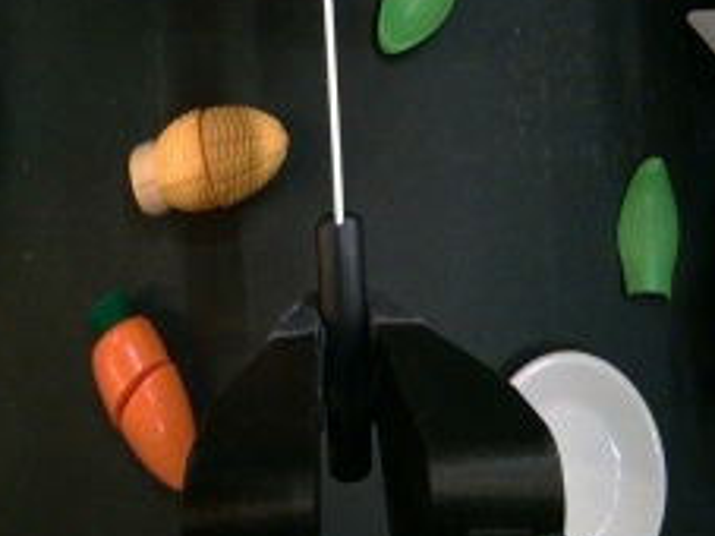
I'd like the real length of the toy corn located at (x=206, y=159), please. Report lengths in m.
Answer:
My estimate is 0.076 m.
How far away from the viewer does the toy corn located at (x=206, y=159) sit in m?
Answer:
0.232 m or so.
